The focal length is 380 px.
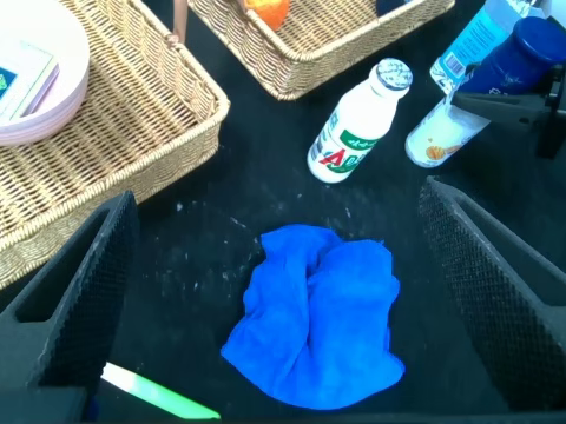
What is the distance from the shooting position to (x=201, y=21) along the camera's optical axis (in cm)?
46.6

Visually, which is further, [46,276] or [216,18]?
[216,18]

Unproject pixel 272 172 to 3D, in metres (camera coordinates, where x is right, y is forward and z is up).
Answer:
(-0.012, 0.411, 0.042)

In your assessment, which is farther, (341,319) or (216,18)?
(216,18)

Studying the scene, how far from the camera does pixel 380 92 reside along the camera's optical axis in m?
0.316

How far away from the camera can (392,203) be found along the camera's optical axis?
1.436ft

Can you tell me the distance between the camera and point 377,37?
0.491 meters

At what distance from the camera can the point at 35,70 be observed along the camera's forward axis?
0.325m

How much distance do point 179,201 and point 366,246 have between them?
18.0 centimetres

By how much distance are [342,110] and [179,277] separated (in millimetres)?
210

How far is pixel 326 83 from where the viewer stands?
487mm

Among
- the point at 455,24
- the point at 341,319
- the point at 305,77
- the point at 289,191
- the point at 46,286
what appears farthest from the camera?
the point at 455,24

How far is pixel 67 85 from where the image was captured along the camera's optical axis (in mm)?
332

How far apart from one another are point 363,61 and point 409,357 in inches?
14.62

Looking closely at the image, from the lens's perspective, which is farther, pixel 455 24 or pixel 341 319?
pixel 455 24

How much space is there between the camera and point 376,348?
31.1 centimetres

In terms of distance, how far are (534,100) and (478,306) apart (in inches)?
12.63

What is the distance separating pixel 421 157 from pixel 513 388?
1.301ft

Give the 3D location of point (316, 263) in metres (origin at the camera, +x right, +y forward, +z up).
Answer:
(0.030, 0.350, -0.047)

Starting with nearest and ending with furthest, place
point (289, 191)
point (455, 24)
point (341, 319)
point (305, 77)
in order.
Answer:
point (341, 319), point (289, 191), point (305, 77), point (455, 24)

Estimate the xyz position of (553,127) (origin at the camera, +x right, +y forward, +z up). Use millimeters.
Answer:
(216, 325, 68)

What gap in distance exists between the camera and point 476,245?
0.314ft

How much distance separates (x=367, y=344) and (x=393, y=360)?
34 mm
